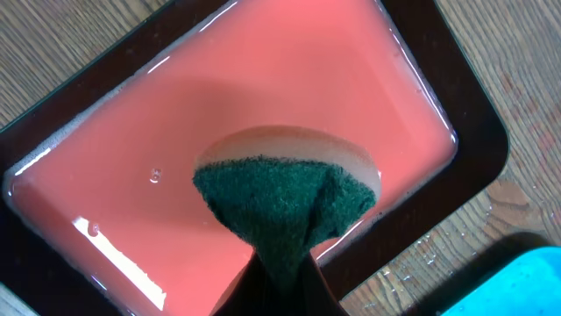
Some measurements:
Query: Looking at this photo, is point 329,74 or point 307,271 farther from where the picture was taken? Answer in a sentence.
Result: Point 329,74 is deeper.
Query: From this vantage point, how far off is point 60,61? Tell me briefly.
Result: Estimated at 0.170 metres.
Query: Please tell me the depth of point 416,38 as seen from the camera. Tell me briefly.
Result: Somewhere near 0.174 metres.
